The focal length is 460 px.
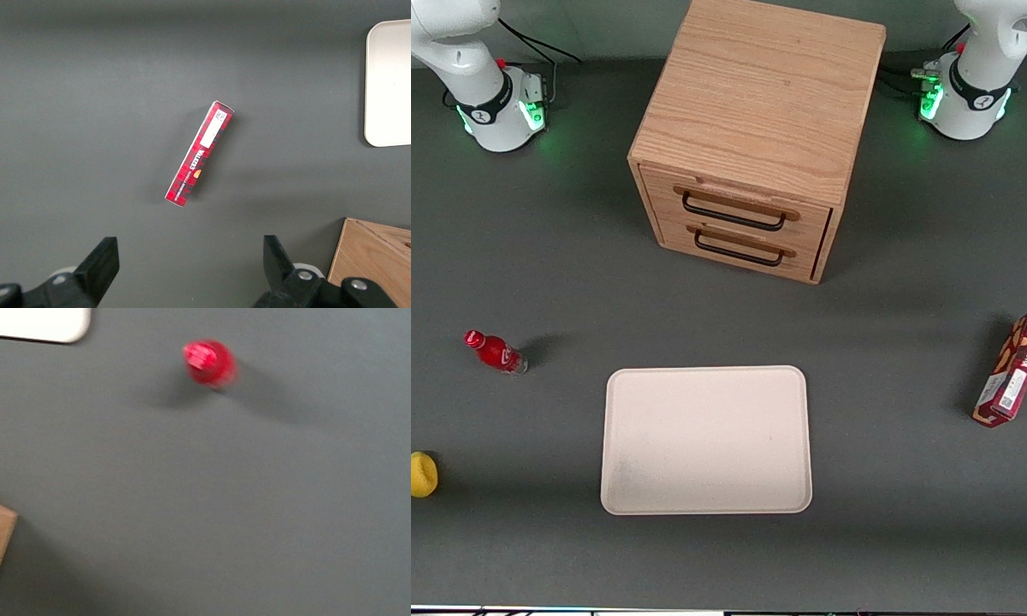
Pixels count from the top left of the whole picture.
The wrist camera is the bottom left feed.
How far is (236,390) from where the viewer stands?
24.75 inches

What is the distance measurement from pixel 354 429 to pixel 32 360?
459 mm

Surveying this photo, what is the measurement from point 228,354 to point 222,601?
0.347m

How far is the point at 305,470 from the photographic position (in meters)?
0.629

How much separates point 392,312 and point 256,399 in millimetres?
196

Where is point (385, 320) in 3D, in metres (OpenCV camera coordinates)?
(0.223, -0.175, 0.601)

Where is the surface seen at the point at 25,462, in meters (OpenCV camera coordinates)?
(-0.274, 0.001, 0.677)

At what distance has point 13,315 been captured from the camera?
0.662m

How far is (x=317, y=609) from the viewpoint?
647 mm

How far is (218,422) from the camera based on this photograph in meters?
0.635

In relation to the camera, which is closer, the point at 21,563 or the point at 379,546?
the point at 379,546

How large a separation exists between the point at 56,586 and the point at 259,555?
318 mm

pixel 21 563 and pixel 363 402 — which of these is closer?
pixel 363 402

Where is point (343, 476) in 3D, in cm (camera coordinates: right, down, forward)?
(18.4, 2.1, 62.5)

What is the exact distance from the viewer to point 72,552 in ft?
2.215

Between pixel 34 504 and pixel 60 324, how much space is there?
265mm

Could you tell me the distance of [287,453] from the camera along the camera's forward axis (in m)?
0.628

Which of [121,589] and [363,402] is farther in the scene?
[121,589]

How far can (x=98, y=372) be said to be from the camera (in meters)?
0.645

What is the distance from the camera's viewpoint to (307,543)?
0.639 metres

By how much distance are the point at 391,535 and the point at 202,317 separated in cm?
38.7
